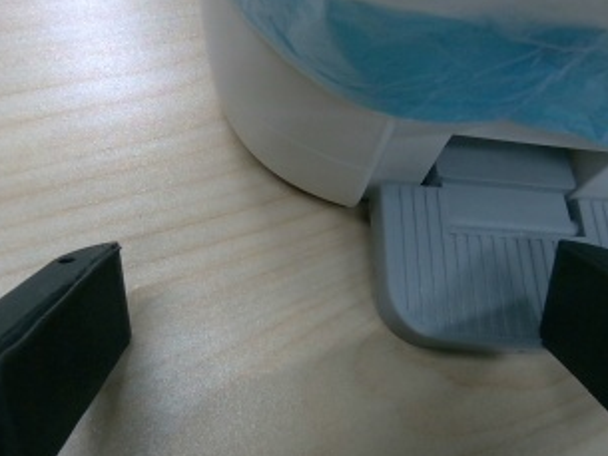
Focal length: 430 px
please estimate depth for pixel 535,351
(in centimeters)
Roughly 9.2 cm.
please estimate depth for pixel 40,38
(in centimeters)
Roughly 14.1 cm.
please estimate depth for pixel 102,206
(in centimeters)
Roughly 11.5 cm.
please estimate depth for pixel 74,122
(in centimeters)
Roughly 12.7 cm.
